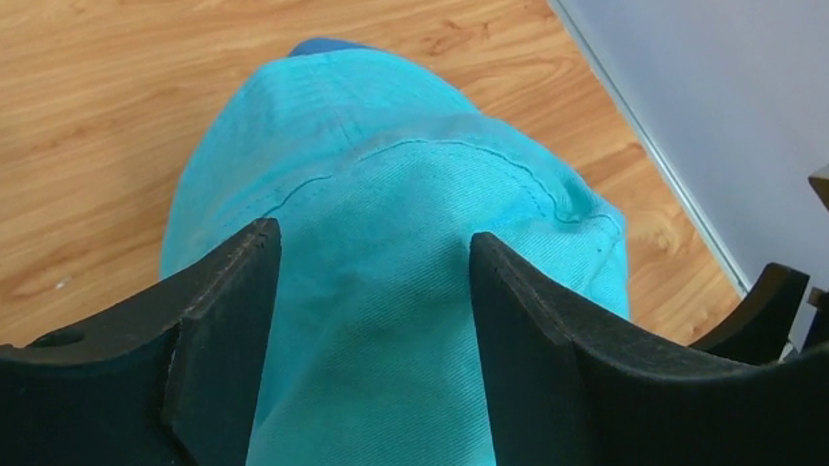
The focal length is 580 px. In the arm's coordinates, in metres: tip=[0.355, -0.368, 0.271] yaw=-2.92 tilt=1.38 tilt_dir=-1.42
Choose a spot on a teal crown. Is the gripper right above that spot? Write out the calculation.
Teal crown: at (402, 229)
Spot straight below the gripper: (364, 248)
Gap right in the image ~ 0.008 m
Gap up in the image ~ 0.005 m
Image right, in the arm's axes = (cos(yaw), sin(yaw)) = (cos(-2.92), sin(-2.92)) = (-0.976, -0.220)
Image up, in the arm's axes = (-sin(yaw), cos(yaw)) = (0.220, -0.976)
Move = gap right * image right + gap up * image up = 0.008 * (-0.976, -0.220) + 0.005 * (0.220, -0.976) = (-0.007, -0.007) m
Target = tip + move = (0.355, -0.368) + (-0.007, -0.007) = (0.348, -0.375) m
Distance to move = sqrt((-0.007)**2 + (-0.007)**2) = 0.010 m
Lined up (within 0.02 m)? 0.010 < 0.02, so yes
